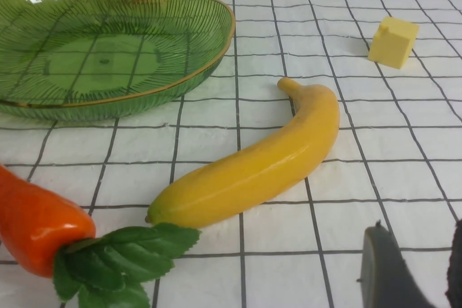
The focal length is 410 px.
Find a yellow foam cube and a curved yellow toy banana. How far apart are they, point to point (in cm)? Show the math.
Yellow foam cube: pixel (392, 41), depth: about 39.8 cm
Curved yellow toy banana: pixel (254, 164), depth: about 25.4 cm
Gap across the image: about 17.7 cm
Depth gap = 39.8 - 25.4 = 14.4 cm
Total distance = sqrt(gap across the image^2 + depth gap^2) = sqrt(17.7^2 + 14.4^2) = 22.8 cm
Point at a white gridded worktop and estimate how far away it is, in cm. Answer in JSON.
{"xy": [438, 138], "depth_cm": 33.8}
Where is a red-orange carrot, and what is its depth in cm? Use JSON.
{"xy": [21, 219], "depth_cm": 21.2}
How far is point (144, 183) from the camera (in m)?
0.288
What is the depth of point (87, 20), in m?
0.443
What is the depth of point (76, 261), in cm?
20.0
